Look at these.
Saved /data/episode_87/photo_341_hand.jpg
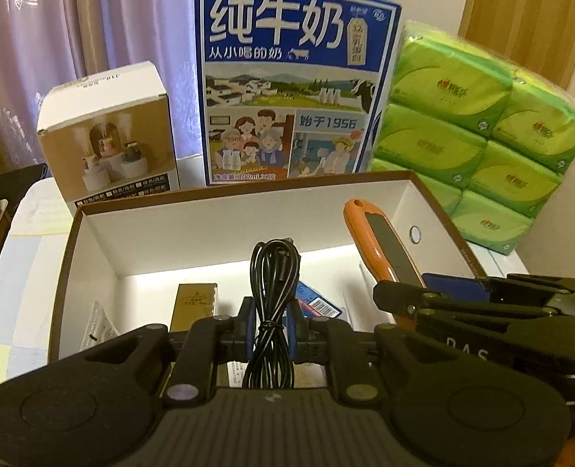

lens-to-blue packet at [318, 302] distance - 277 millimetres
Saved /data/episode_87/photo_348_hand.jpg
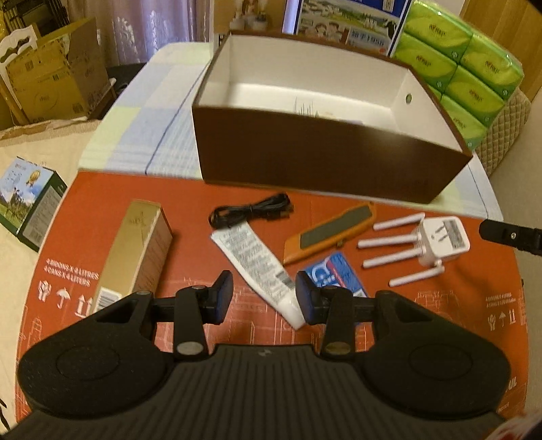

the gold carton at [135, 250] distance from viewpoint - 201 millimetres
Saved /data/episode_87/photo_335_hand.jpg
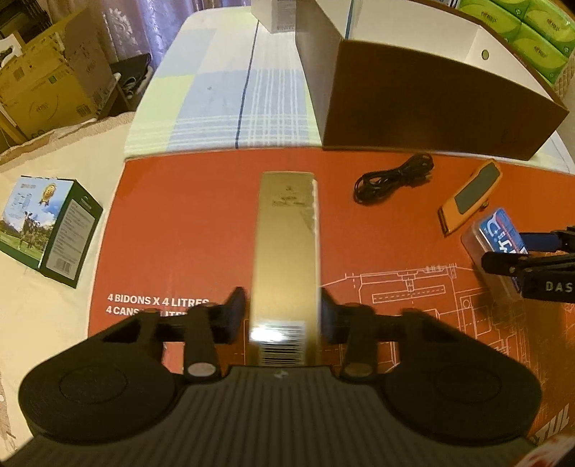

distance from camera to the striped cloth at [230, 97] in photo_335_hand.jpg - 287 millimetres
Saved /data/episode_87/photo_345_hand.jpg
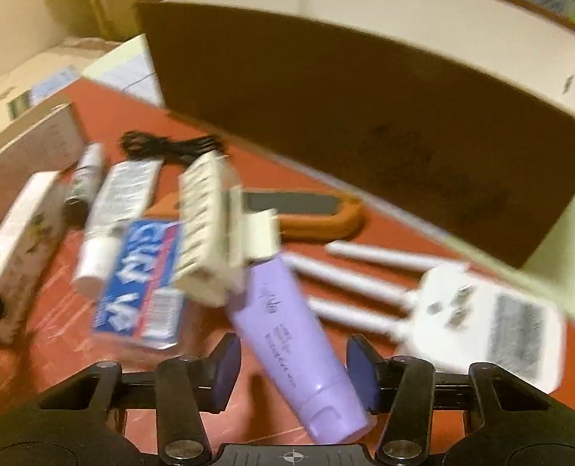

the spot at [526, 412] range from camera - 58 millimetres
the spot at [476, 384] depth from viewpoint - 75 millimetres
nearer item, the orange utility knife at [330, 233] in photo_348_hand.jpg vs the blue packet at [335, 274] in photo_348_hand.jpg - The blue packet
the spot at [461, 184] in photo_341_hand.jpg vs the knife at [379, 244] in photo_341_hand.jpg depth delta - 158 millimetres
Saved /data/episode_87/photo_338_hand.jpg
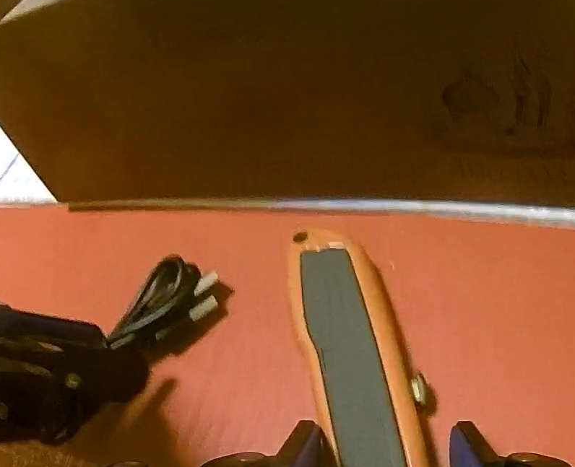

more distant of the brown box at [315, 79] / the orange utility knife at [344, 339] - The brown box
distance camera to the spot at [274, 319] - 209 millimetres
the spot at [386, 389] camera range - 138 millimetres
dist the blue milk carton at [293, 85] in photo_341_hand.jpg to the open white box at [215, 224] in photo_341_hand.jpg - 185 millimetres
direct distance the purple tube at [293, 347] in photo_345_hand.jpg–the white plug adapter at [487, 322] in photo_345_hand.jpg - 99 millimetres
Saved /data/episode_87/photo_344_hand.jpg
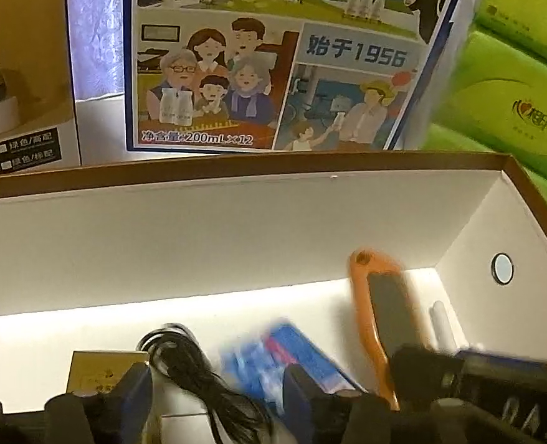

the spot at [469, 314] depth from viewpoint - 300 millimetres
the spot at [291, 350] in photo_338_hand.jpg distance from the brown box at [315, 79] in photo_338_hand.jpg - 98 millimetres
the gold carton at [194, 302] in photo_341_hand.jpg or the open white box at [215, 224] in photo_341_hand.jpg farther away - The open white box
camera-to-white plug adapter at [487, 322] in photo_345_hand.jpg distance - 162 millimetres
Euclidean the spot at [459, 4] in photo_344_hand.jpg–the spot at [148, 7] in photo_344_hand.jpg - 211 millimetres
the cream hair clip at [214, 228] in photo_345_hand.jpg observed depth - 181 millimetres
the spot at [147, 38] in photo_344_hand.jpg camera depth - 284 millimetres
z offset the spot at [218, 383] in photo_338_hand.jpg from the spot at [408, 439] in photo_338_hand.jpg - 70 millimetres
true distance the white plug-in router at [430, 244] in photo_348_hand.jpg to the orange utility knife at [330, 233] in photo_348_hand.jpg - 135 millimetres
